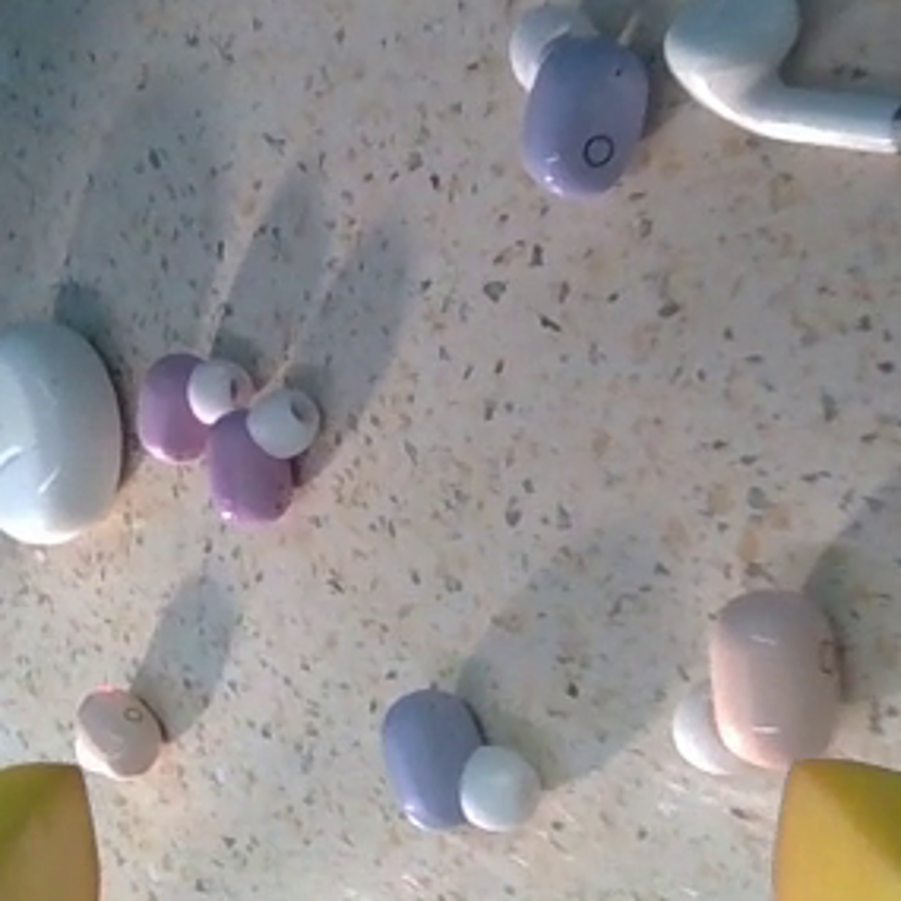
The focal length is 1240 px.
Suppose the bluish bud located at (441, 750) leans over sideways onto the purple bud located at (586, 112). Which side of the bluish bud located at (441, 750) should be propped, left or right, camera's view?
=> right
If only the left half of the picture were kept, would the purple bud located at (586, 112) be cropped out?
=> yes
